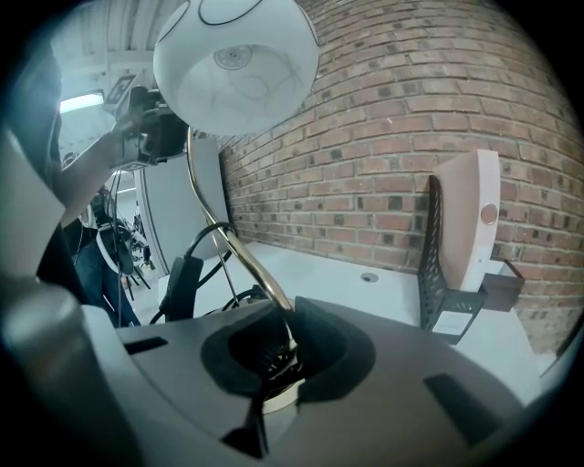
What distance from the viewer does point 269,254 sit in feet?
2.26

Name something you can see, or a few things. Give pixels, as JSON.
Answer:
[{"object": "black cord", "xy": [191, 246]}]

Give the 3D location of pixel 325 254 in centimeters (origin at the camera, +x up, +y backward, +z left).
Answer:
(-9.2, -57.3, -14.1)

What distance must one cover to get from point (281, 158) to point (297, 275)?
50.6 cm

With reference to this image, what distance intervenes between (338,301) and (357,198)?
1.064 feet

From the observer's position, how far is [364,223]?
43.4 centimetres

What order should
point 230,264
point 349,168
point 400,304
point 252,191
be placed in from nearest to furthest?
1. point 400,304
2. point 349,168
3. point 230,264
4. point 252,191

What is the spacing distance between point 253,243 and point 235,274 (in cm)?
35.5

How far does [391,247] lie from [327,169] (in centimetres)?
34.9

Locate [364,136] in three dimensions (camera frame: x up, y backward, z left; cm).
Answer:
(29.9, -34.8, -22.5)

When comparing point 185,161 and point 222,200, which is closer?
point 185,161

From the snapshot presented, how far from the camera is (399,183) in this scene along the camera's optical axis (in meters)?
0.33

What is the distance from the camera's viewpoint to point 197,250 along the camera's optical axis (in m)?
0.78

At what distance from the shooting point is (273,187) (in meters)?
0.67

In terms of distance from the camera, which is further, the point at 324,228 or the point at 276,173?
the point at 276,173

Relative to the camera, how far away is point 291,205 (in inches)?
24.45

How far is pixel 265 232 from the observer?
0.81m

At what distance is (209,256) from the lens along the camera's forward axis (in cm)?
84.1
